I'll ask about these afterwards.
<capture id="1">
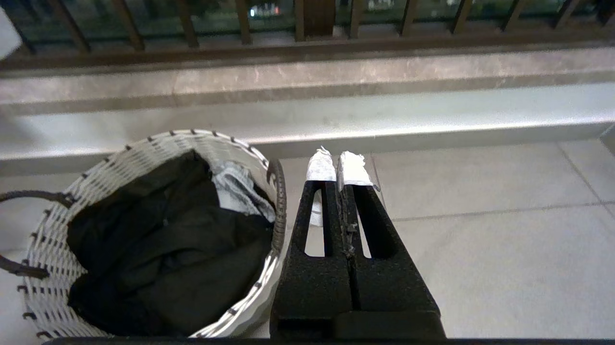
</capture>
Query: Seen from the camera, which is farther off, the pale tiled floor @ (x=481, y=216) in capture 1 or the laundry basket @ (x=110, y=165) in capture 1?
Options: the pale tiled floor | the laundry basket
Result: the pale tiled floor
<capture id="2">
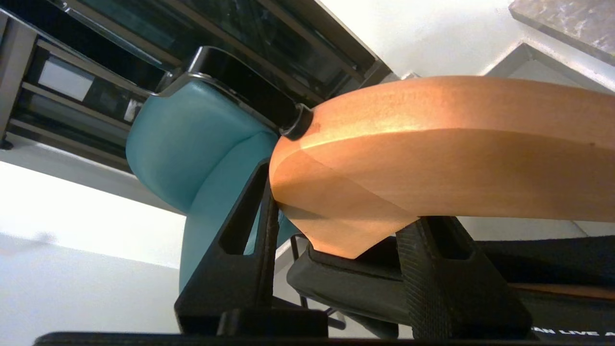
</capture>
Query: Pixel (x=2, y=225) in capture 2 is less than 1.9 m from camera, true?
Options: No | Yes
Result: Yes
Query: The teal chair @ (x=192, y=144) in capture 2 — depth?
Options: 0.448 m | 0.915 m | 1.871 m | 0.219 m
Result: 0.915 m
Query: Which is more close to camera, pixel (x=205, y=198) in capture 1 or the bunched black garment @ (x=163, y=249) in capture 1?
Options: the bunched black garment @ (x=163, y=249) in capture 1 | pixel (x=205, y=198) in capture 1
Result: the bunched black garment @ (x=163, y=249) in capture 1
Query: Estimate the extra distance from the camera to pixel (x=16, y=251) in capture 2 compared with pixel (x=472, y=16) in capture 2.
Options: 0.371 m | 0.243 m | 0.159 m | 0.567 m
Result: 0.243 m
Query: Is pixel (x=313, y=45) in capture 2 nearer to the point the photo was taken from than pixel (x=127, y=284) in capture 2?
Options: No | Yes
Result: Yes
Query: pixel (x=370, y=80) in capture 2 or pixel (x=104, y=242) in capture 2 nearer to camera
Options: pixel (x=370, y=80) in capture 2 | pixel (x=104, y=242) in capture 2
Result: pixel (x=370, y=80) in capture 2
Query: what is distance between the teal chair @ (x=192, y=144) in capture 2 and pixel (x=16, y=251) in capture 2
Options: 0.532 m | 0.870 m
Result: 0.870 m
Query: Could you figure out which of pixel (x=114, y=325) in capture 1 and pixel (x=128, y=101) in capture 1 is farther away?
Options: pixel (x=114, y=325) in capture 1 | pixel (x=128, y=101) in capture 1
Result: pixel (x=128, y=101) in capture 1
